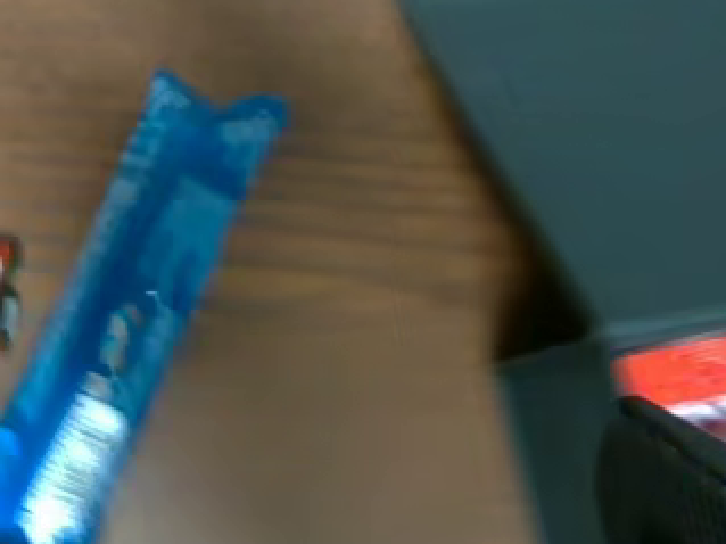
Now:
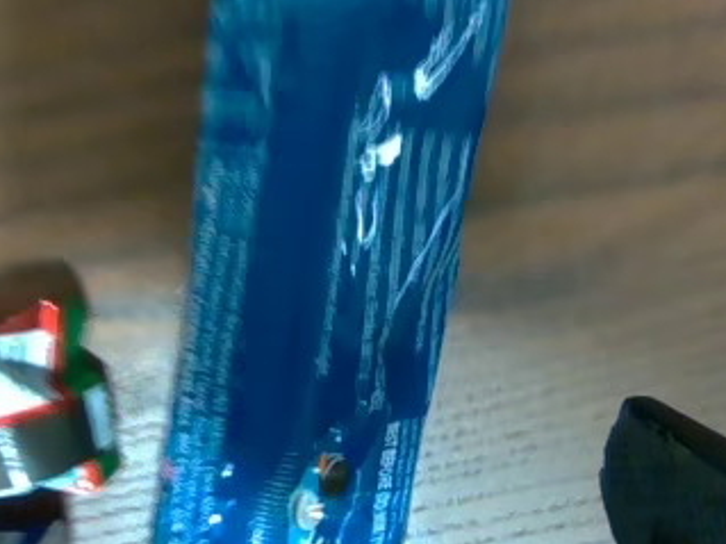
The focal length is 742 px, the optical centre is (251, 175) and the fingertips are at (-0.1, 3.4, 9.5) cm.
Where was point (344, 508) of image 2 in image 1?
[135, 335]
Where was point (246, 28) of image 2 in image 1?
[151, 131]
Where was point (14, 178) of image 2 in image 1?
[4, 186]
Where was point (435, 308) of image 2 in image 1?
[200, 268]
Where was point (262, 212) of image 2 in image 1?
[135, 201]
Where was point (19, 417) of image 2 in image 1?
out of view
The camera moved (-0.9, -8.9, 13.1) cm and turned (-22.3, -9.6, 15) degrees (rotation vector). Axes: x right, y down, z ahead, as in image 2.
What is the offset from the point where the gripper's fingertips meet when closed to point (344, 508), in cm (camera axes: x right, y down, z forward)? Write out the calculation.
In image 1: (135, 335)
Lens distortion: small
Corrected for the turn = (135, 335) rotated by (22.3, 9.6, -15) degrees = (268, 53)
Disparity in y = 53 - 508 = -455 px
Pixels from centre = 53 - 175 = -122 px
Depth = (focal length * move down - pixels from centre * move ahead) / disparity = (742 * (-8.9) - (-122) * 13.1) / (-455) = (-6603.8 - (-1598.2)) / (-455) = -5005.6 / (-455) = 11.0 cm
Right of the camera = (x - centre x) * depth / focal length = (344 - 251) * 11.0 / 742 = 1.4 cm
Down from the camera = (y - centre y) * depth / focal length = (508 - 175) * 11.0 / 742 = 4.9 cm
Offset = (right, down, depth) - fingertips = (1.4, 4.9, 11.0) - (-0.1, 3.4, 9.5) = (1.5, 1.5, 1.5) cm
Between the fingers? no
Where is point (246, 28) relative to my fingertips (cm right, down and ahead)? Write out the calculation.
In image 1: (151, 131)
Lens distortion: small
Corrected for the turn = (151, 131) rotated by (22.3, 9.6, -15) degrees = (223, -162)
Disparity in y = -162 - 28 = -190 px
Pixels from centre = -162 - 175 = -337 px
Depth = (focal length * move down - pixels from centre * move ahead) / disparity = (742 * (-8.9) - (-337) * 13.1) / (-190) = (-6603.8 - (-4414.7)) / (-190) = -2189.1 / (-190) = 11.5 cm
Right of the camera = (x - centre x) * depth / focal length = (246 - 251) * 11.5 / 742 = -0.1 cm
Down from the camera = (y - centre y) * depth / focal length = (28 - 175) * 11.5 / 742 = -2.3 cm
Offset = (right, down, depth) - fingertips = (-0.1, -2.3, 11.5) - (-0.1, 3.4, 9.5) = (0.0, -5.7, 2.0) cm
Between the fingers? no
